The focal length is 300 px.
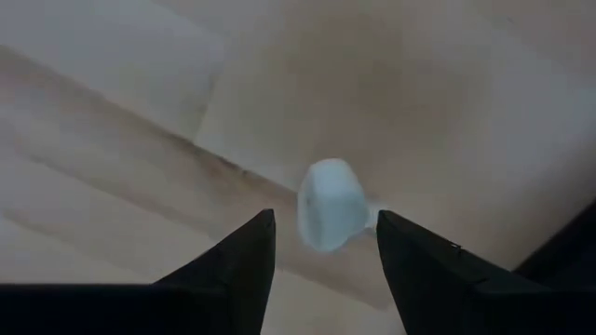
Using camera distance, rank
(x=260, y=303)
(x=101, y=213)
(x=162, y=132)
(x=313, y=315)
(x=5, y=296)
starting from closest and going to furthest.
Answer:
(x=5, y=296), (x=260, y=303), (x=162, y=132), (x=101, y=213), (x=313, y=315)

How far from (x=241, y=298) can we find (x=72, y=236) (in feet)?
0.489

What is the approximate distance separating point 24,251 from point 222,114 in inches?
5.93

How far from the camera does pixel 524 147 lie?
0.118m

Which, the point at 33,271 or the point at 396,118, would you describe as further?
the point at 33,271

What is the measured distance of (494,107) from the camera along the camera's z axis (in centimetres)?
11.3

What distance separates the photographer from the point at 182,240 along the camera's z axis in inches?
6.16

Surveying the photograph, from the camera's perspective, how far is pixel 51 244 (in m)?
0.166

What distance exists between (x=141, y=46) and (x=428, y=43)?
0.106 m

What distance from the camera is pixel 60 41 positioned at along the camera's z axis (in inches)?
4.55

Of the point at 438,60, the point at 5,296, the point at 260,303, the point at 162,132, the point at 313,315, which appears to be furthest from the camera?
the point at 313,315

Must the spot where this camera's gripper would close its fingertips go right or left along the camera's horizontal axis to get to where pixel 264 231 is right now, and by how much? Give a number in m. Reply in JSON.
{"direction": "left", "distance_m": 0.021}

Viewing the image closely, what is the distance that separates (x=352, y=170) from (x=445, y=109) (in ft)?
0.141

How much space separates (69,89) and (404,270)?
0.144m

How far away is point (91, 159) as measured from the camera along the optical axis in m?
0.139

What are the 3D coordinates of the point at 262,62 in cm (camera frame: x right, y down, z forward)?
(-1.5, -4.0, 11.3)

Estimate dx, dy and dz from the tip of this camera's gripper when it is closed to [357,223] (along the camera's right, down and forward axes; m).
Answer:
(0.014, 0.005, 0.022)

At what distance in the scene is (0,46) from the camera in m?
0.118

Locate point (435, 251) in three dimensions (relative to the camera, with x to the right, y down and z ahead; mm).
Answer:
(32, 20, 72)

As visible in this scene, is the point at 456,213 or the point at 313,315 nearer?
the point at 456,213

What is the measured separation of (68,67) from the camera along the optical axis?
120 mm

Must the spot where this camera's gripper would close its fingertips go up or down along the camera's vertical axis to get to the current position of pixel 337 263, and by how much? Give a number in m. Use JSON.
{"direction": "down", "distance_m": 0.029}

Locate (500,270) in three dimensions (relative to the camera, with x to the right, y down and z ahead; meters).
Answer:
(0.043, 0.022, 0.065)

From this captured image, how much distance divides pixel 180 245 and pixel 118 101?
76 mm

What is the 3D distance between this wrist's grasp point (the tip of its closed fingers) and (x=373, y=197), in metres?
0.034

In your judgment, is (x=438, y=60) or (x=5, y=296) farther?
(x=438, y=60)

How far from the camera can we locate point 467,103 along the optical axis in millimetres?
113
